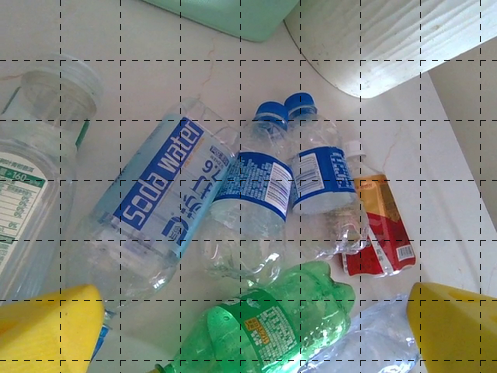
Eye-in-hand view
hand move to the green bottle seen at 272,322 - 0.5 inches right, then 3.2 inches down, then 2.4 inches forward
